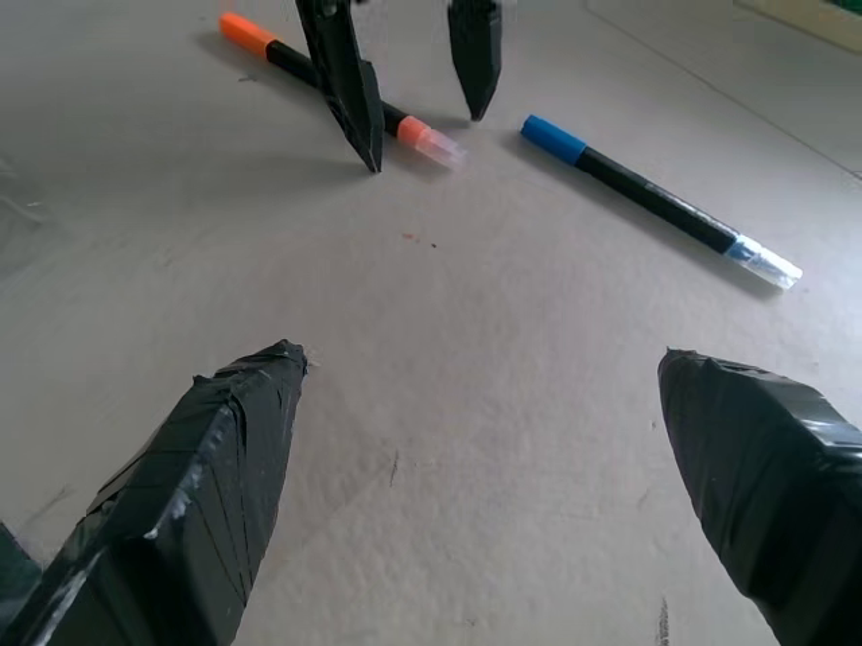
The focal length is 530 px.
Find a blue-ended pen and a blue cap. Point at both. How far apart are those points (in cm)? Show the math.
Blue-ended pen: pixel (722, 238), depth ≈ 23.9 cm
Blue cap: pixel (536, 131), depth ≈ 25.2 cm
Offset in the image plane ≈ 9.8 cm
Depth offset = 25.2 − 23.9 = 1.3 cm
Distance = √(offset in the image plane² + depth offset²) = √(9.8² + 1.3²) = 9.9 cm
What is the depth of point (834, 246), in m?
0.25
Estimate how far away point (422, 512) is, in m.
0.17
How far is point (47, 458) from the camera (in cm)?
15.8
